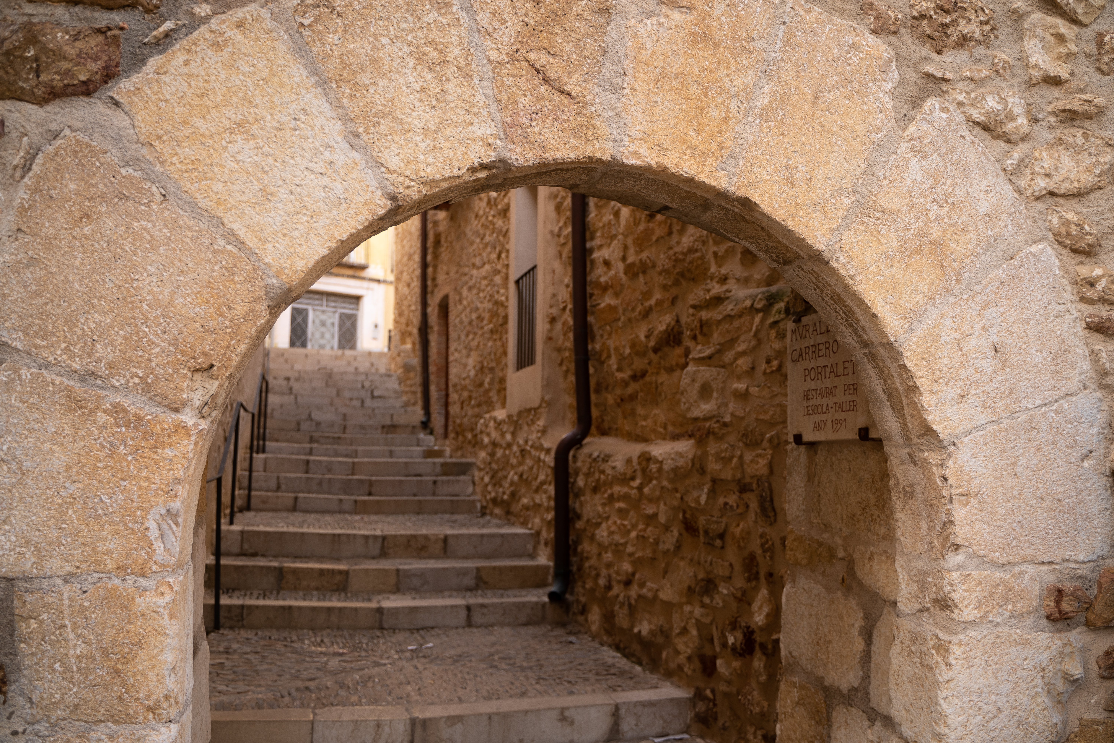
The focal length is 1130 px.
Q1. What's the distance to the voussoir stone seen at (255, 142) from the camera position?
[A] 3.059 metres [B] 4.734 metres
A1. A

